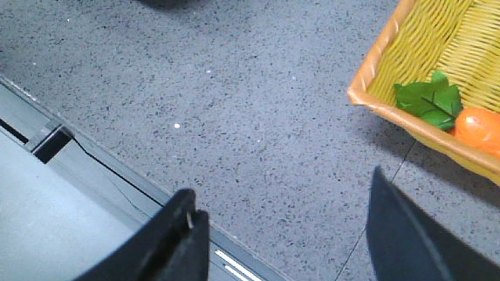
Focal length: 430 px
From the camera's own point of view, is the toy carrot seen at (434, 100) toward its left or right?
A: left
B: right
B
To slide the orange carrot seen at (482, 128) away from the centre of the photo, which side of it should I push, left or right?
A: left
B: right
A
